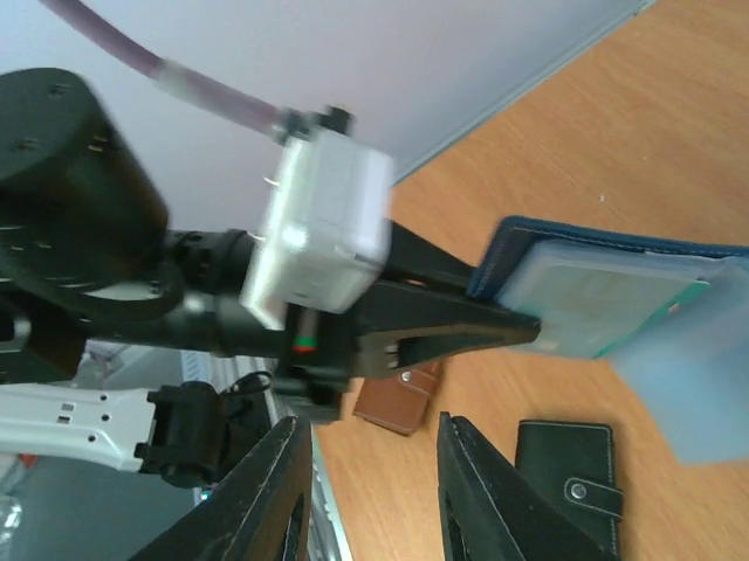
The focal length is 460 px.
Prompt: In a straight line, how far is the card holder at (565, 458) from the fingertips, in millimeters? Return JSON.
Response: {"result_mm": 322}

